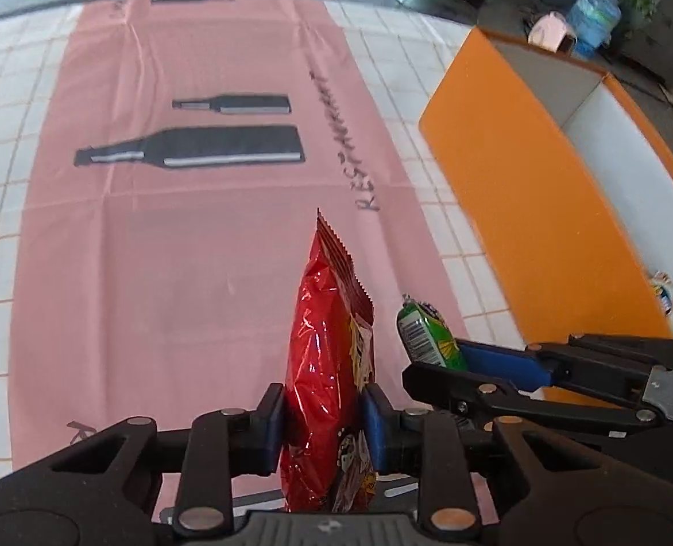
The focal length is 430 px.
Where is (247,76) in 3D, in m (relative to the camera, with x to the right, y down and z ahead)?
(-0.081, -0.181, 0.359)

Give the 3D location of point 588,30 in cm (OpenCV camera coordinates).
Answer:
(145.9, -142.1, 186.9)

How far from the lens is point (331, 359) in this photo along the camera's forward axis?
12.4cm

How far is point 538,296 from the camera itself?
0.28 metres

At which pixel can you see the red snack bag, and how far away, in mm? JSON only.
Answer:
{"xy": [327, 368], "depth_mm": 123}

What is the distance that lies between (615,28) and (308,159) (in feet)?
9.31

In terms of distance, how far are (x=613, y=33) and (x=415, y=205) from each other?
2.79 m

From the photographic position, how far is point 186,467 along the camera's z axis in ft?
0.24

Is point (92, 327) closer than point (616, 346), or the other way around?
point (616, 346)

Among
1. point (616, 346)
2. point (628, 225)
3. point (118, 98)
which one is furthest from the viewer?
point (628, 225)

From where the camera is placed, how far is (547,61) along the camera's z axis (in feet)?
1.12

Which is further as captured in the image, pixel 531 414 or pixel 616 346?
pixel 616 346

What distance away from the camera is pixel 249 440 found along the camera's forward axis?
98 mm

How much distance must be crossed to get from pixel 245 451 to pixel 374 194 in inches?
10.26

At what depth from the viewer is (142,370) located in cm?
21.8

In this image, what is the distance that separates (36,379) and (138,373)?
6.4 cm

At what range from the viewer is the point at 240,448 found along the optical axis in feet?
0.31

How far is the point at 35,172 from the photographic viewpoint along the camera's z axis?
256mm

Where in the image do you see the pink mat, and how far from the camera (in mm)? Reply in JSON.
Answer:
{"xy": [190, 230], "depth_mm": 269}
